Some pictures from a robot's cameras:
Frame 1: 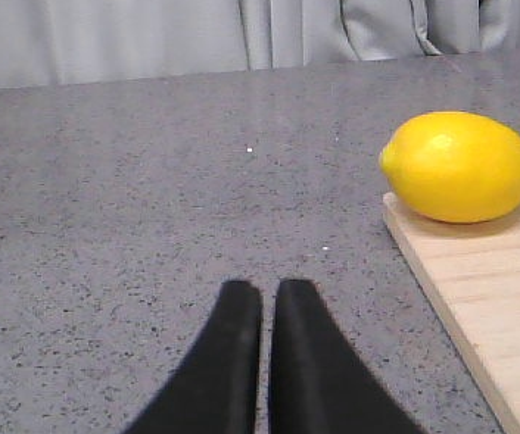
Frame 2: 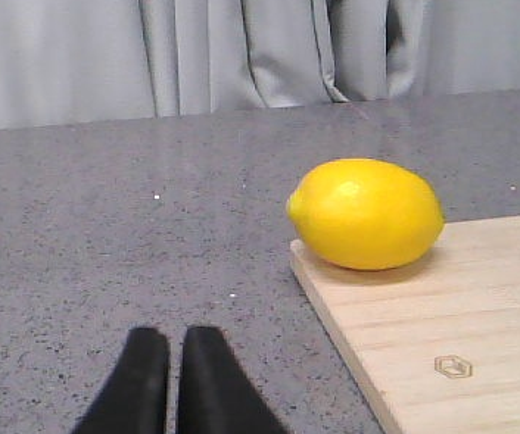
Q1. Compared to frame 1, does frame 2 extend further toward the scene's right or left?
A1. right

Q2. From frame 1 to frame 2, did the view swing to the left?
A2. no

